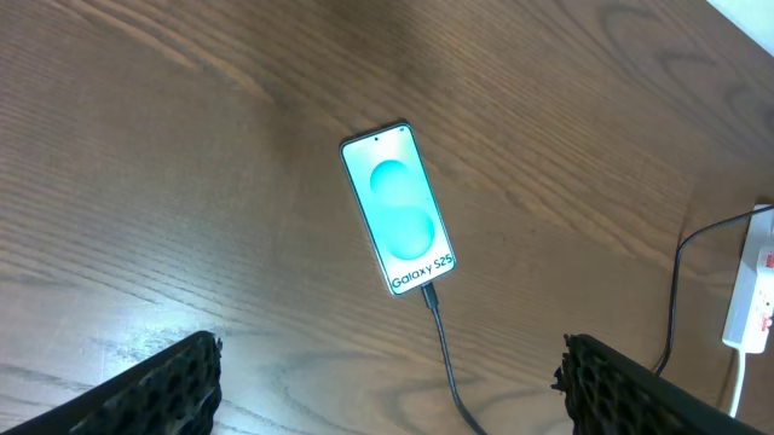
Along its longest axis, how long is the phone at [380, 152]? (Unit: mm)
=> 146 millimetres
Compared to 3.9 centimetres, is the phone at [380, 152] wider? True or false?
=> true
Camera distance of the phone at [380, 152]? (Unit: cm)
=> 34.8 centimetres
